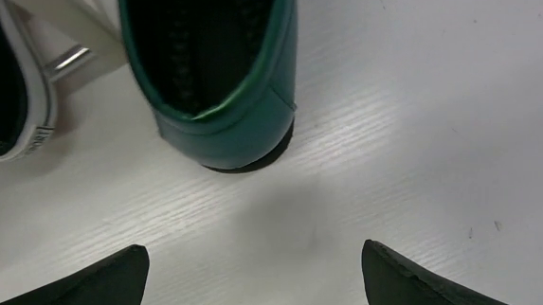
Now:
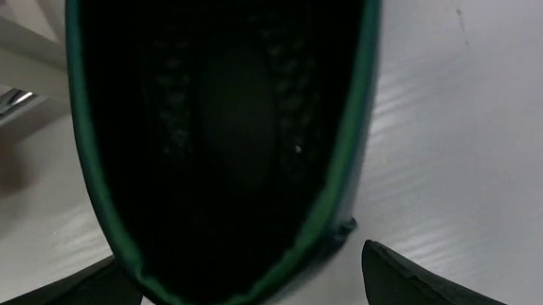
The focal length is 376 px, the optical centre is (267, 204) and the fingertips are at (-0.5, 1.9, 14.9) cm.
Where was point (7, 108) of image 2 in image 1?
[64, 63]
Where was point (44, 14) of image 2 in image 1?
out of view
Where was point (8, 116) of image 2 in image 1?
[64, 71]
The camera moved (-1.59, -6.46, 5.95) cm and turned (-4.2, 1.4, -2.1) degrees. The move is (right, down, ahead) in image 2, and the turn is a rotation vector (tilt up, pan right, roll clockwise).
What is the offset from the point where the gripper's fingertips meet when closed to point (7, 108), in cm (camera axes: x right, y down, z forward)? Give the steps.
In image 1: (64, 63)
Lens distortion: small
With the camera's turn undone = (64, 63) rotated by (4.2, -1.4, 2.1) degrees = (51, 20)
Shift in y = 20 - 108 = -88 px
Pixels from centre = 20 - 204 = -184 px
Depth = (focal length × move down - pixels from centre × move ahead) / shift = (376 × (-6.46) - (-184) × 5.95) / (-88) = (-2428.96 - (-1094.8)) / (-88) = -1334.16 / (-88) = 15.2 cm
Right of the camera ≈ -10.7 cm
Down from the camera ≈ -4.0 cm
Offset = (right, down, depth) - fingertips = (-10.7, -4.0, 15.2) - (-0.5, 1.9, 14.9) = (-10.2, -5.9, 0.3) cm
Is that point where the fingertips would close? no
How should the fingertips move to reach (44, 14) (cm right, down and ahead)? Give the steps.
In image 1: out of view, so can't triangulate
Depth by eye ≈ 15.9 cm
Right of the camera ≈ -9.6 cm
Down from the camera ≈ -8.2 cm
Offset = (right, down, depth) - fingertips = (-9.6, -8.2, 15.9) - (-0.5, 1.9, 14.9) = (-9.1, -10.1, 1.0) cm
Is that point where the fingertips would close? no
